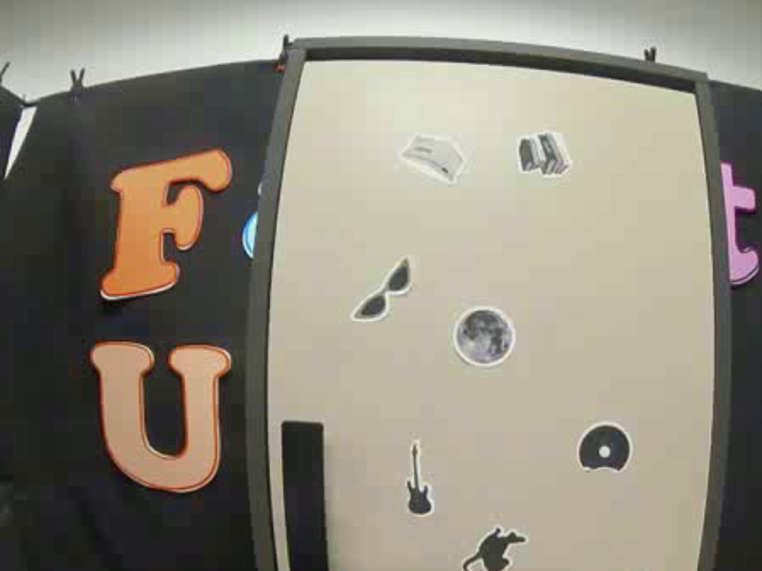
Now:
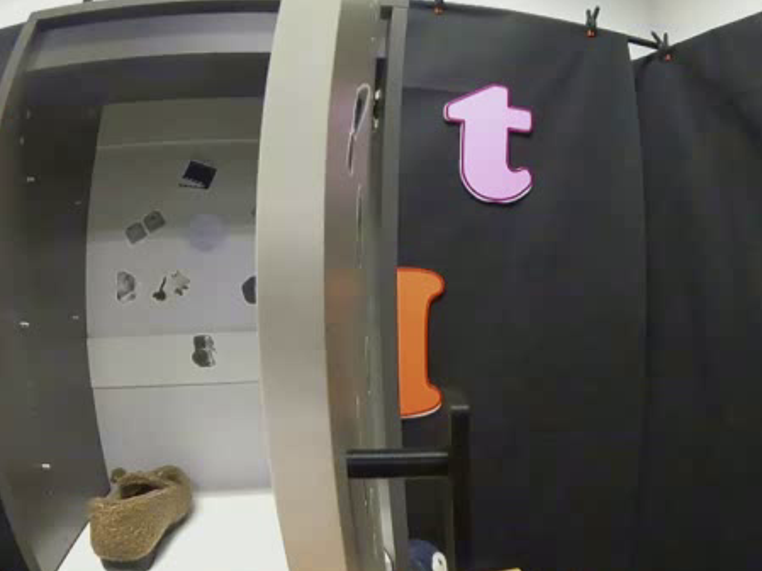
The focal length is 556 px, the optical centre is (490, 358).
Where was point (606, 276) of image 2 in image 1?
out of view
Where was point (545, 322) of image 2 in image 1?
out of view
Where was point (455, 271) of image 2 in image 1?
hidden
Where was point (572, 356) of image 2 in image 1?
out of view
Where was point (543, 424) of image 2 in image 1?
out of view
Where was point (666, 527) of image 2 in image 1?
out of view
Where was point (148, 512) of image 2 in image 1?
out of view
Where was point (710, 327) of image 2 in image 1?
out of view
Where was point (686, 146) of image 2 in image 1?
out of view
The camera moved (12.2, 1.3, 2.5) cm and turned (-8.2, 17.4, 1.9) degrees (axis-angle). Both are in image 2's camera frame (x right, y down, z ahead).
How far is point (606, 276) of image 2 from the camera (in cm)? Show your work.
Match in image 1: out of view, so can't triangulate
Depth by eye ≈ 104.0 cm
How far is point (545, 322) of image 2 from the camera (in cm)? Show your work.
Match in image 1: out of view, so can't triangulate
Depth by eye ≈ 100.1 cm
